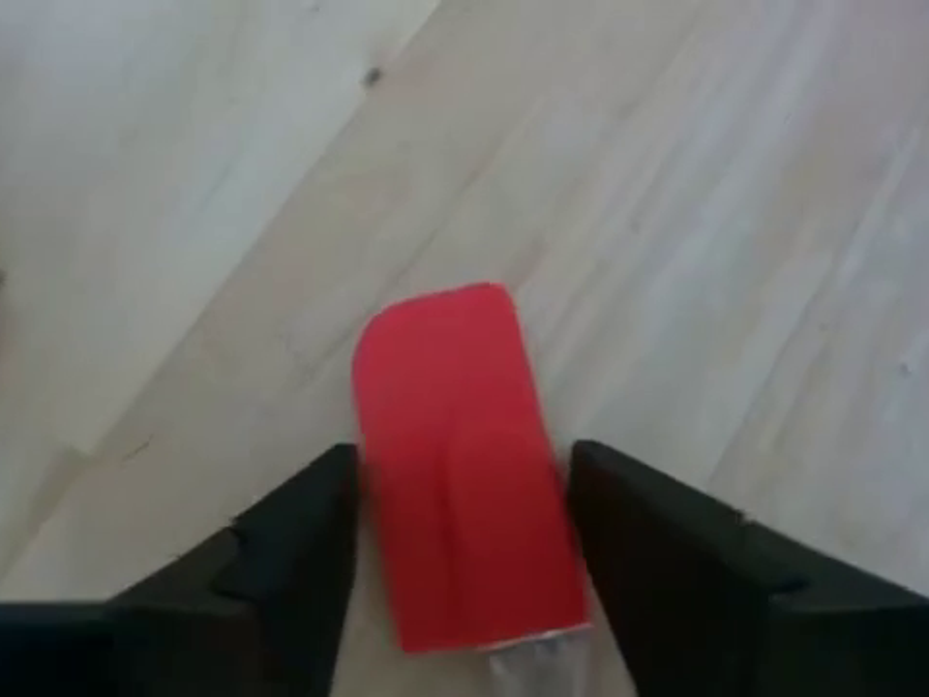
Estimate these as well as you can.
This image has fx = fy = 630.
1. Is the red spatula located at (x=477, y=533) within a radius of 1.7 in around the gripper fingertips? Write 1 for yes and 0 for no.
1
